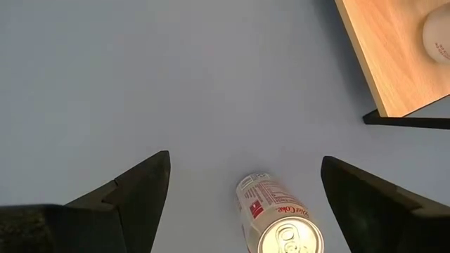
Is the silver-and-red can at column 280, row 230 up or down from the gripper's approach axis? Down
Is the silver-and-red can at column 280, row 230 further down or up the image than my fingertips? Down
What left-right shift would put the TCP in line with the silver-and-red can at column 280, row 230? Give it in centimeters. Right by 3 cm
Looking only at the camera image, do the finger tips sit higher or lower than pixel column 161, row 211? Higher
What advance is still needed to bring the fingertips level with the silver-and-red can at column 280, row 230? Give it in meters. Approximately 0.04 m
